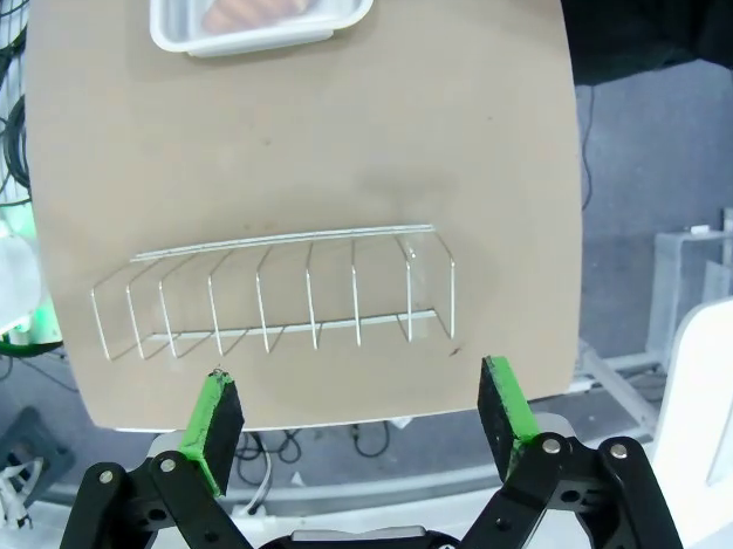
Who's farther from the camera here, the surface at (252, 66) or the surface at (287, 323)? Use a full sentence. In terms of distance to the camera, between the surface at (252, 66) and the surface at (287, 323) the larger belongs to the surface at (287, 323).
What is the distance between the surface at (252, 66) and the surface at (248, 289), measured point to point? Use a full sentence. The distance of the surface at (252, 66) from the surface at (248, 289) is about 216 millimeters.
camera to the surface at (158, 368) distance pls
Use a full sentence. Relative to the camera, the surface at (158, 368) sits at a depth of 427 millimeters.
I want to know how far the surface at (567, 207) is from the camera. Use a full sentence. The z-distance from the camera to the surface at (567, 207) is 400 millimeters.
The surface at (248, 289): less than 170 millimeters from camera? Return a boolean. false
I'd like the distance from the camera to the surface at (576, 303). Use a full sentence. Measured from the camera, the surface at (576, 303) is 426 millimeters away.
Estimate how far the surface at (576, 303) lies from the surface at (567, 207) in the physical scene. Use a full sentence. The distance of the surface at (567, 207) from the surface at (576, 303) is about 106 millimeters.
